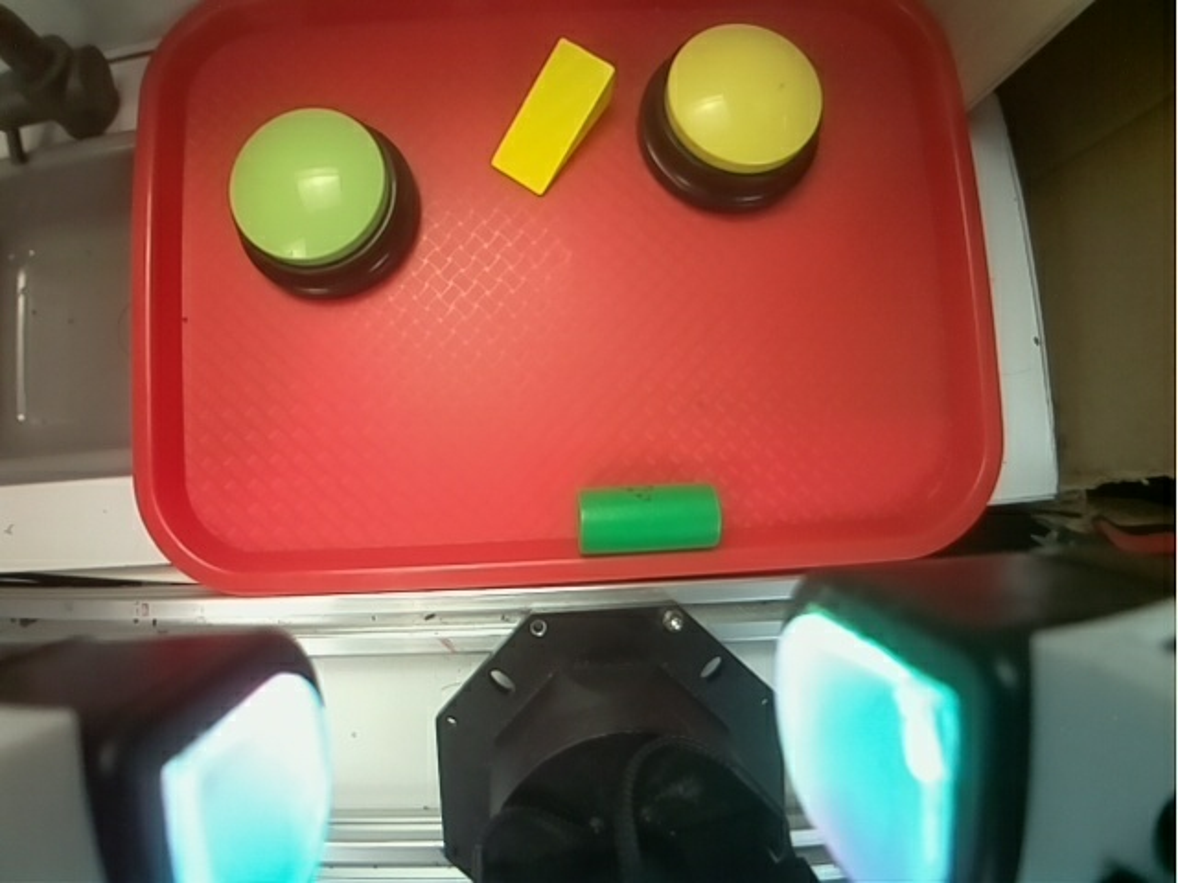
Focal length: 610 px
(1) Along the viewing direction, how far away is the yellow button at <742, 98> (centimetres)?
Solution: 25.6 centimetres.
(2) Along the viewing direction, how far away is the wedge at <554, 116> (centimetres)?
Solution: 27.9 centimetres.
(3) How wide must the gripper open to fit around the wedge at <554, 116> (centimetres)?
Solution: 3.3 centimetres.
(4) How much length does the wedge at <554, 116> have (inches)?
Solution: 2.7 inches.
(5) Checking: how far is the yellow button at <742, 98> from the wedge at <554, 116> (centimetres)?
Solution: 8.5 centimetres.
